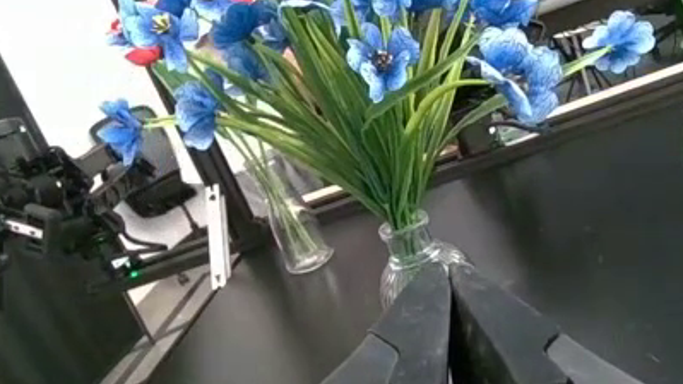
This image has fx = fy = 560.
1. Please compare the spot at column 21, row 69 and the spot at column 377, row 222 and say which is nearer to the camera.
spot at column 377, row 222
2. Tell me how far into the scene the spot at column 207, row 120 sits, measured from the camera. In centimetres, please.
28.0
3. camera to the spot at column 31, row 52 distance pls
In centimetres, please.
271.6
